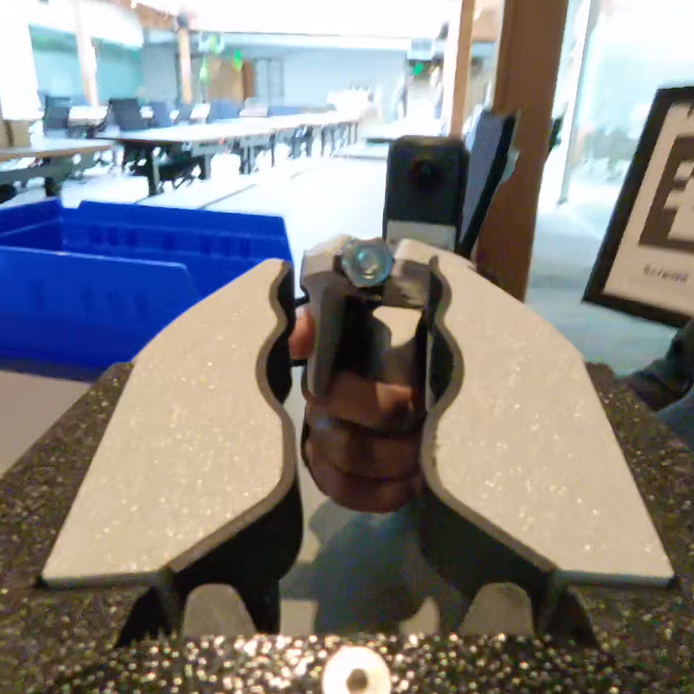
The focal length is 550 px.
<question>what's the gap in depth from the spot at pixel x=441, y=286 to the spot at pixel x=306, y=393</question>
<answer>Around 13.4 centimeters</answer>
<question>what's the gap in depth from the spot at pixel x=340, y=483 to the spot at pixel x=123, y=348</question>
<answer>Around 19.9 centimeters</answer>
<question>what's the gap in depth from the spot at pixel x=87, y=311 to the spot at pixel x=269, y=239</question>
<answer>Around 15.4 centimeters</answer>
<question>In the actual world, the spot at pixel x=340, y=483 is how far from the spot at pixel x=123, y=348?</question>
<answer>Around 27.7 centimeters</answer>
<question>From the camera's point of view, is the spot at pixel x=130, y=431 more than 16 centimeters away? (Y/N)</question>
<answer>N</answer>
